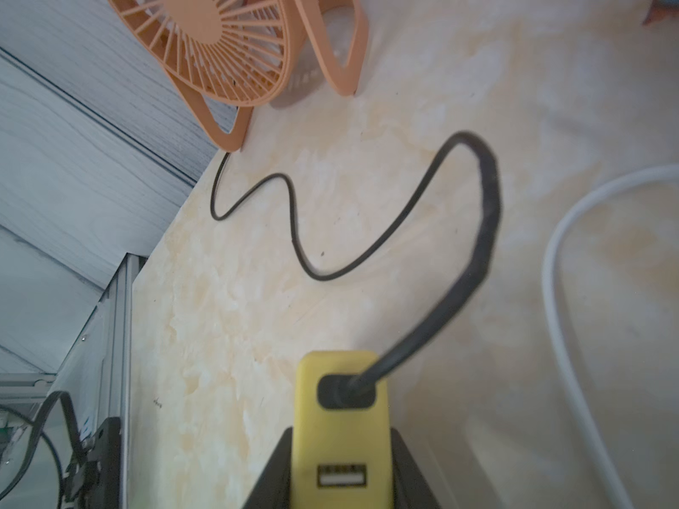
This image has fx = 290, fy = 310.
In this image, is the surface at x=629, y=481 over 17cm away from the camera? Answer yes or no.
no
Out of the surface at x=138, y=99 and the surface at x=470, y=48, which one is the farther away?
surface at x=138, y=99
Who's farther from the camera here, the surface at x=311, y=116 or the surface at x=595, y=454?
surface at x=311, y=116
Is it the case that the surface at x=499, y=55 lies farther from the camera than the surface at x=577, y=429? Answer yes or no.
yes
